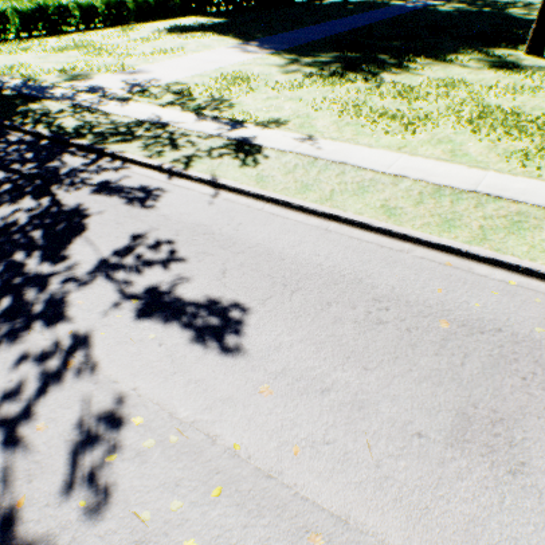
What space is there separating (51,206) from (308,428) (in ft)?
21.5

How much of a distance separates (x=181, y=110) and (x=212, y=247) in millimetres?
7455

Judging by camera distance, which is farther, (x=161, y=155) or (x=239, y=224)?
(x=161, y=155)

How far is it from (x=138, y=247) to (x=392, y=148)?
6.44m

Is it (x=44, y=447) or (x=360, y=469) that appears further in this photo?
(x=44, y=447)

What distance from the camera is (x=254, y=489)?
11.7 feet

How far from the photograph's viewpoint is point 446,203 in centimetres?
754

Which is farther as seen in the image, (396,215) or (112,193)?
(112,193)

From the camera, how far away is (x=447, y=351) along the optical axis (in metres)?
4.79

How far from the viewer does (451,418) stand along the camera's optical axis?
13.3ft

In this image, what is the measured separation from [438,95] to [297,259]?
10.4m

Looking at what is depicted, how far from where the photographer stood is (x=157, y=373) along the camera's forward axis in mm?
4660

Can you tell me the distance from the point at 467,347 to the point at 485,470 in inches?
60.9

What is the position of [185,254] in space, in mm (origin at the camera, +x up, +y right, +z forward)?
(264, -1307, 6610)

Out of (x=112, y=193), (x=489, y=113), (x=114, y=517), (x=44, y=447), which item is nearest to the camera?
(x=114, y=517)

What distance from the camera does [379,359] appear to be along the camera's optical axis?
15.5 feet

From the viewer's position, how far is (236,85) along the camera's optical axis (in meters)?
15.6

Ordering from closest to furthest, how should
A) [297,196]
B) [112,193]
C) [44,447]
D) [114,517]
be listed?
[114,517] → [44,447] → [297,196] → [112,193]

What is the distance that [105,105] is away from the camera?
13.3m

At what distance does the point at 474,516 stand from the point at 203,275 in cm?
427

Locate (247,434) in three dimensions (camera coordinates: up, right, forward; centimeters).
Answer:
(-153, -23, 401)

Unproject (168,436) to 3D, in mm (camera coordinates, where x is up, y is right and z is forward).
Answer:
(-1552, -972, 4019)

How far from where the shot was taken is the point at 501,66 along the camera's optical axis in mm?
17234
